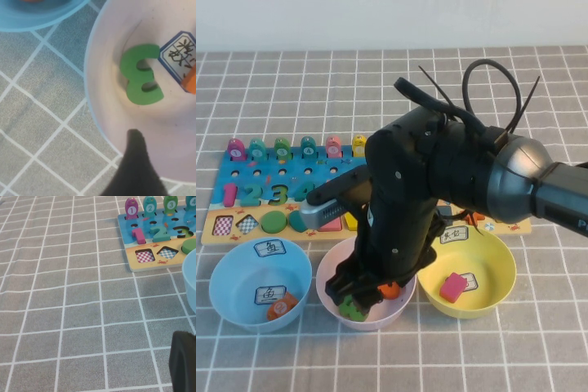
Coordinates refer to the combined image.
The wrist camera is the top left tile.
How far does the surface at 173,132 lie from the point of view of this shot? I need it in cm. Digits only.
16.9
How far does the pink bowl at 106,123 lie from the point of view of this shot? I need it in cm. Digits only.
14.2
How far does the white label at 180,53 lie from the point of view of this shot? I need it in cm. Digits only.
16.3
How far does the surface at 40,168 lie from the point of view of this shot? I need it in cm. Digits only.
20.2
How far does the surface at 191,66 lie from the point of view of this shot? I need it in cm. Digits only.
16.4
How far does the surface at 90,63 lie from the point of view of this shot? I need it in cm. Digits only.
13.0
